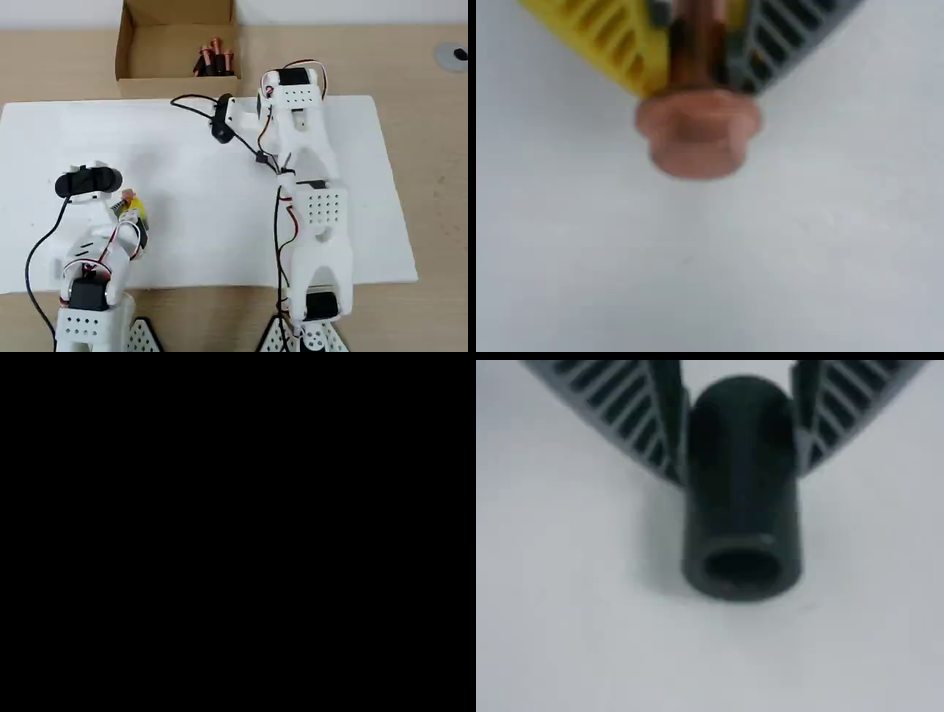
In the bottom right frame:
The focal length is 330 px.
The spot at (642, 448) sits 9 centimeters from the camera.
